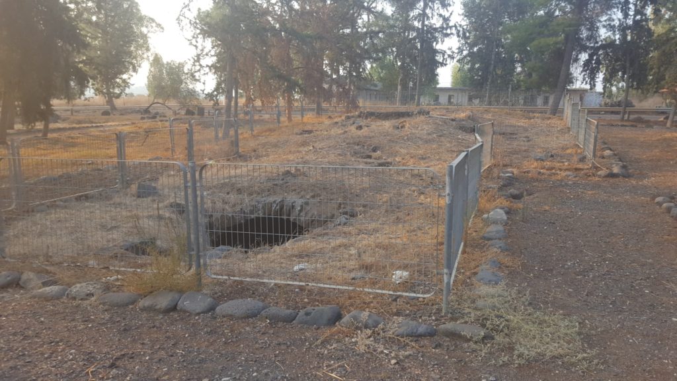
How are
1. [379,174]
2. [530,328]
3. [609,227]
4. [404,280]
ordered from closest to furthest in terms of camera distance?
[530,328], [404,280], [609,227], [379,174]

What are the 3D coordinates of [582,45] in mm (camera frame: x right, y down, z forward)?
(20808, -12305, 43500)

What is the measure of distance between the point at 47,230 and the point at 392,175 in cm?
681

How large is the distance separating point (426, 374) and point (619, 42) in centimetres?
4643

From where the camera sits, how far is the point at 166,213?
866 cm

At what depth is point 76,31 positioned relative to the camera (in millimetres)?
26516

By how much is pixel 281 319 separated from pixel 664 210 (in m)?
7.53

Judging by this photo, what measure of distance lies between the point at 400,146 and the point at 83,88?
2147 cm

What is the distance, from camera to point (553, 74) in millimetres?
44344

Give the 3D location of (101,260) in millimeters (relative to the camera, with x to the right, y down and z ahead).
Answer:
(-2848, 846, 6137)

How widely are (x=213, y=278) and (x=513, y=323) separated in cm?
303

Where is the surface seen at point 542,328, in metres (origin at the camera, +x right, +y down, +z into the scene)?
(1.69, 1.14, 4.22)

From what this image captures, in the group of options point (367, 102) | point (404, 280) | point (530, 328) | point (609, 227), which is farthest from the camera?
point (367, 102)

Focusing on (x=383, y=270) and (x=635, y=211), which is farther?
(x=635, y=211)

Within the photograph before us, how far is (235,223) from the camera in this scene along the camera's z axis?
8.78 m

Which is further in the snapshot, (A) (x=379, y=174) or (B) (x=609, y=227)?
(A) (x=379, y=174)

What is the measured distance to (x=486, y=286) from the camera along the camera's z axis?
202 inches

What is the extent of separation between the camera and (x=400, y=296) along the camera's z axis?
16.3 feet

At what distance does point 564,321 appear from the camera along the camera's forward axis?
14.3 feet

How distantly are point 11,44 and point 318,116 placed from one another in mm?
18825

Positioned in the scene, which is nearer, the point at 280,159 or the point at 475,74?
the point at 280,159

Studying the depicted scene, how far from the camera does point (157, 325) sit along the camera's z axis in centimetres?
457

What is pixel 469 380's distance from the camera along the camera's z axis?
3578 mm
